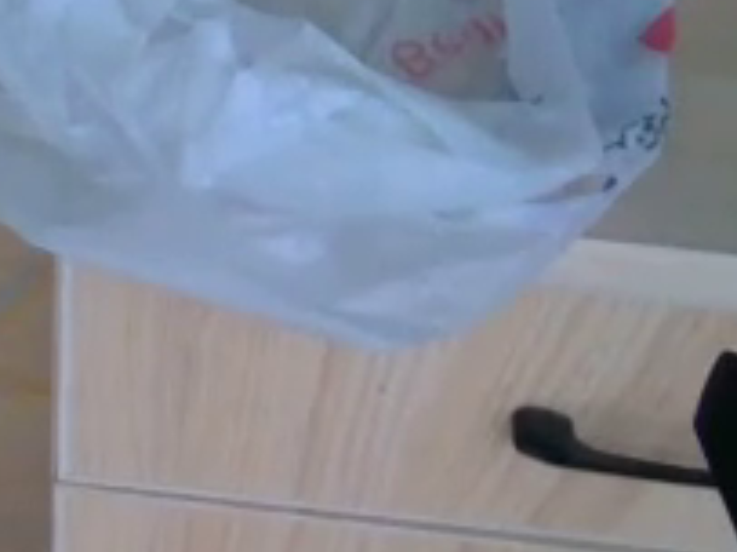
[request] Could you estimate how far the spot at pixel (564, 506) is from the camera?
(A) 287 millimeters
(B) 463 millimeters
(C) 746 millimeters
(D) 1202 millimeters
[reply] (B) 463 millimeters
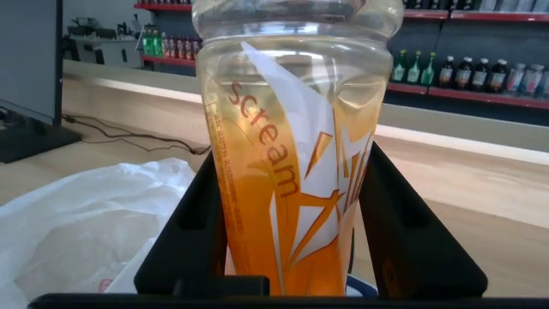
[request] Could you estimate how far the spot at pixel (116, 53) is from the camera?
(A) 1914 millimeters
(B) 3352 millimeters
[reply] (B) 3352 millimeters
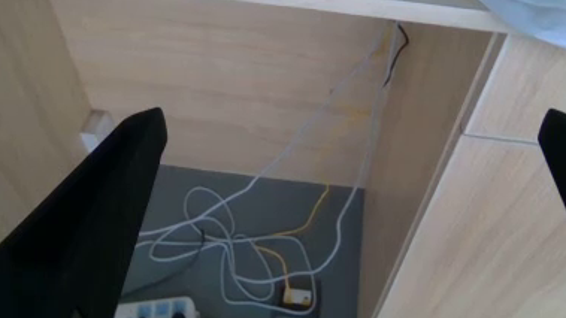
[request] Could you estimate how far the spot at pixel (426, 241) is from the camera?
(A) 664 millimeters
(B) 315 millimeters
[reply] (A) 664 millimeters
